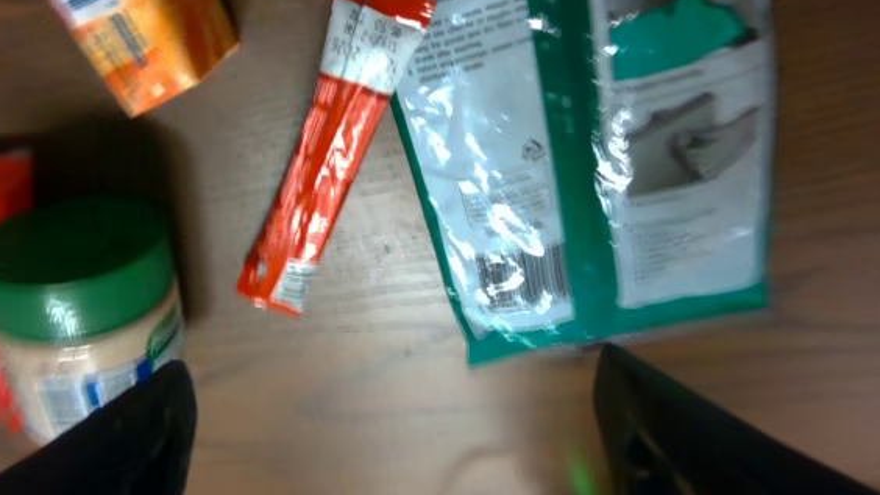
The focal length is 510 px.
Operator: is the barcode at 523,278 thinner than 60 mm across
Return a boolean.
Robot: True
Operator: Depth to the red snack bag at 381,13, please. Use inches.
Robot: 6.5 in
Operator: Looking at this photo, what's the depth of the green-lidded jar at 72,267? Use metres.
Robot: 0.172 m
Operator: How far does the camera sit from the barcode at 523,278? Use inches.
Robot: 8.6 in
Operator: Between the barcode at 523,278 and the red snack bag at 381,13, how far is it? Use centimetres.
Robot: 12.4 cm
